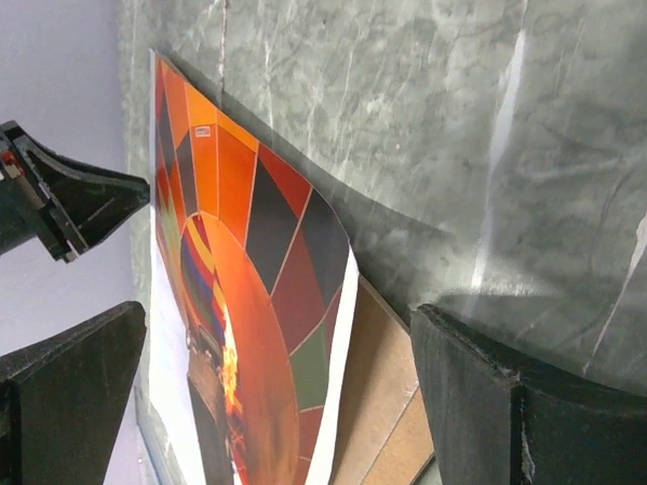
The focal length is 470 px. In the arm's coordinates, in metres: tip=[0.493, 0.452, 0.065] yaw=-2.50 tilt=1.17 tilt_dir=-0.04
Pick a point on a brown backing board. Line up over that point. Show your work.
Brown backing board: pixel (383, 447)
Where the gripper would land: (381, 292)
Error right in the picture: about 0.005 m
Error up in the picture: about -0.061 m
Picture right, in the arm's axes = (cos(yaw), sin(yaw)) = (cos(-2.50), sin(-2.50)) = (-0.801, -0.598)
Picture up, in the arm's axes = (-sin(yaw), cos(yaw)) = (0.598, -0.801)
Move = error right * picture right + error up * picture up = 0.005 * (-0.801, -0.598) + (-0.061) * (0.598, -0.801) = (-0.040, 0.046) m
New position = tip + move = (0.493, 0.452) + (-0.040, 0.046) = (0.453, 0.498) m
Length of the move = sqrt((-0.040)^2 + 0.046^2) = 0.061 m
Lined up to begin with (within 0.02 m)? 0.061 >= 0.02, so no
